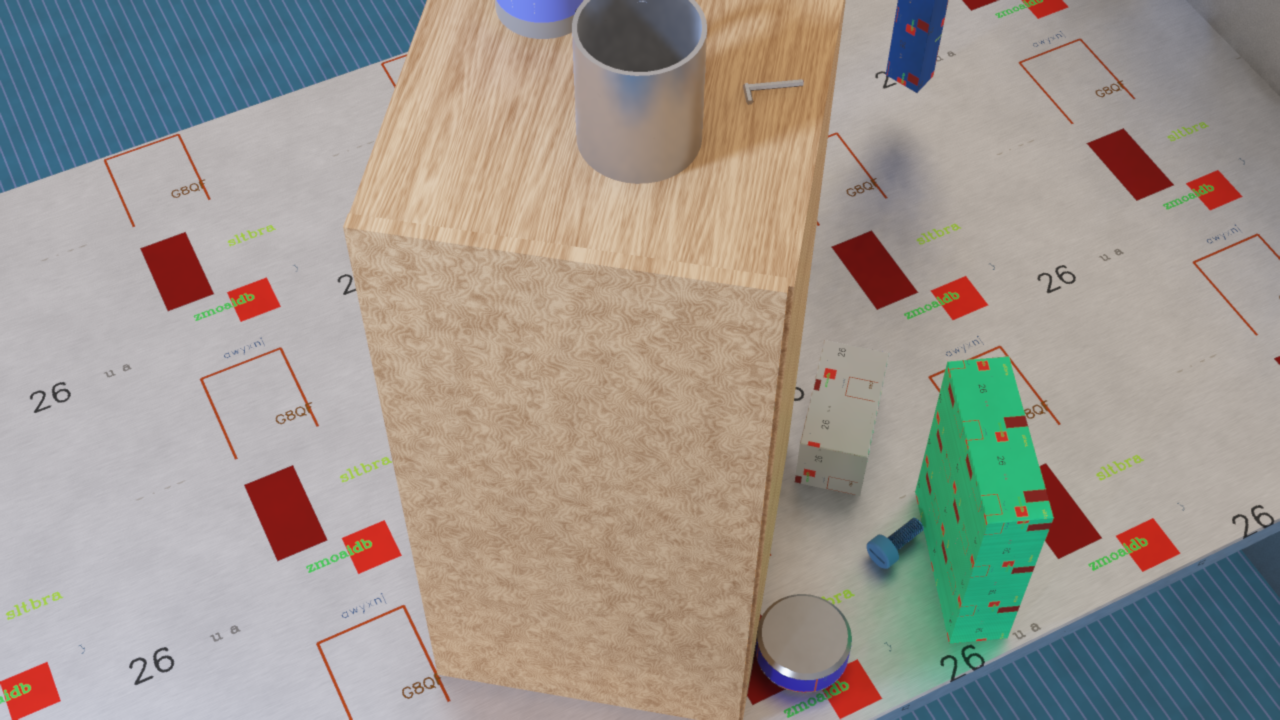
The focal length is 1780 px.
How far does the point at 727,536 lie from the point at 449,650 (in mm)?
364

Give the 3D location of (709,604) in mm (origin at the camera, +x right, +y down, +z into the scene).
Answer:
(55, 192, 1398)

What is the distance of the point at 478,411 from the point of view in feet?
4.035

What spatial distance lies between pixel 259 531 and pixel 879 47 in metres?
0.909

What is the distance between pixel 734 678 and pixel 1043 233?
0.672 meters

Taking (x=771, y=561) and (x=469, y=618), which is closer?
(x=469, y=618)

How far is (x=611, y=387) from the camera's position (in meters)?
1.175

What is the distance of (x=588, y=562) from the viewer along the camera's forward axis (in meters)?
1.378

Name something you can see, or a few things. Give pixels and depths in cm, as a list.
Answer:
- bolt (892, 543): 164.9 cm
- box (981, 500): 145.7 cm

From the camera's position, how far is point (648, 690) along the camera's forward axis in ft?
5.079

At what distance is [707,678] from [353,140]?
0.793 meters

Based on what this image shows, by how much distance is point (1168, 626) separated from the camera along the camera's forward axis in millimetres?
2386

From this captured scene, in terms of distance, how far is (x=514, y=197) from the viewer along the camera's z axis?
1102 mm

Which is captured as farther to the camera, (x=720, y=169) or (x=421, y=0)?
(x=421, y=0)

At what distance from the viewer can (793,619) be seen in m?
1.598

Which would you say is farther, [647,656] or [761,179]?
[647,656]

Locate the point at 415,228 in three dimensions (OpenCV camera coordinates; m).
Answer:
(-0.137, -0.080, 1.087)

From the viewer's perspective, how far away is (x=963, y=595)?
154.9 centimetres
